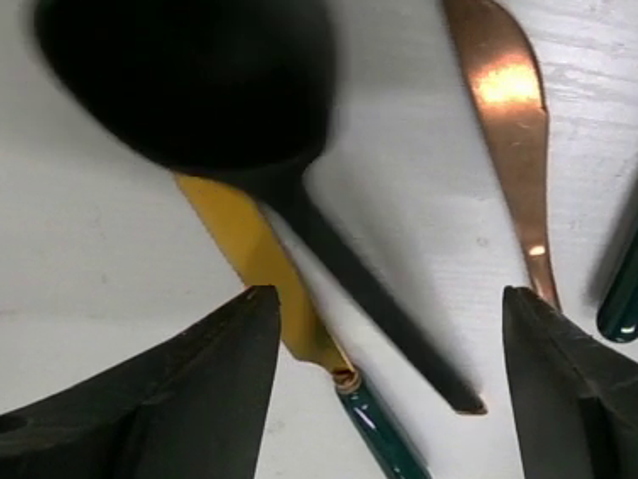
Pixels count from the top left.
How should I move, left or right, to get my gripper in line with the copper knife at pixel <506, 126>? Right.
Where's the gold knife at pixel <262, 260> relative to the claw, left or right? Left.
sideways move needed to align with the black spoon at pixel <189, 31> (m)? Left: 0.029 m.
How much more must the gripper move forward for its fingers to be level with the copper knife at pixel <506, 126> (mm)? 27 mm.
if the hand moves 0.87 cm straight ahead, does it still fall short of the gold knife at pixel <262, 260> Yes.
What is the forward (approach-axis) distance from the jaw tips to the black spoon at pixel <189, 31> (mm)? 8 mm.
